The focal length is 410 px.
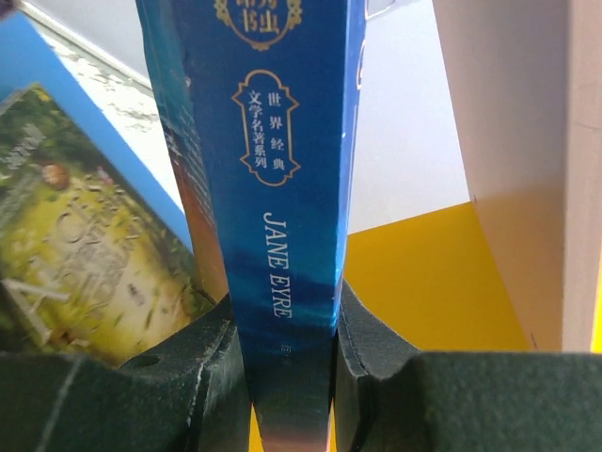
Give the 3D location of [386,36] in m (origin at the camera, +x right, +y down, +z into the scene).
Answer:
(0.129, -0.286, 0.609)

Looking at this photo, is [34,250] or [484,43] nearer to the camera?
[484,43]

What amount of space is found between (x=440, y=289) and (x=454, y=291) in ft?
0.036

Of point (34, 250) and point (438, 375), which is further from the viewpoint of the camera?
point (34, 250)

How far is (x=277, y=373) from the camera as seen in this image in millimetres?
104

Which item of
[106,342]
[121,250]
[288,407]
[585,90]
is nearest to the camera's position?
[585,90]

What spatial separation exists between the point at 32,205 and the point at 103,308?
0.071 m

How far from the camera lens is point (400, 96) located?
0.593m

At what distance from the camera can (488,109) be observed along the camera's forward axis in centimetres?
18.8

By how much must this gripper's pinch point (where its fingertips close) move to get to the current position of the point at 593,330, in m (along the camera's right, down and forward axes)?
(0.118, 0.020, 0.006)

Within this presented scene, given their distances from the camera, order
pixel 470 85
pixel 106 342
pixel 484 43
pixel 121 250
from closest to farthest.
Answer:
pixel 484 43 → pixel 470 85 → pixel 106 342 → pixel 121 250

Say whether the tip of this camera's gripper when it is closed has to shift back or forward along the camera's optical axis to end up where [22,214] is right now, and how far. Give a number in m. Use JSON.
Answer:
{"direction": "forward", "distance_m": 0.069}

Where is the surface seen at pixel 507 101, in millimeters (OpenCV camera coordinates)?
(79, -47, 152)

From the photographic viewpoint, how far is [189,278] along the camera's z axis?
34.1cm

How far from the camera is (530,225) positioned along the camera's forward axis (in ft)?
0.554

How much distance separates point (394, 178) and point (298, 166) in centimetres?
54.1

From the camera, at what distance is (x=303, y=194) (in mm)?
66

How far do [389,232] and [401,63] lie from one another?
0.337 metres

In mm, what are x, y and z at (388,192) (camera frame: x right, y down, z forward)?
(126, -48, 584)

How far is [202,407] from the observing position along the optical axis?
0.062m

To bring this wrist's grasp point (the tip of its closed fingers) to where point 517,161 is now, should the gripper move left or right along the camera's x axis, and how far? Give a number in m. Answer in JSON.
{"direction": "right", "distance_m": 0.090}

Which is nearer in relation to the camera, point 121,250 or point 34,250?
point 34,250

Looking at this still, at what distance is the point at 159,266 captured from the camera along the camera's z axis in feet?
1.014

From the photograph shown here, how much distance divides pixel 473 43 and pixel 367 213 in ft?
1.354

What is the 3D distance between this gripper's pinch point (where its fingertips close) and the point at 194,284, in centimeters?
21.5

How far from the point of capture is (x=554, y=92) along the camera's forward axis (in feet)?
0.342
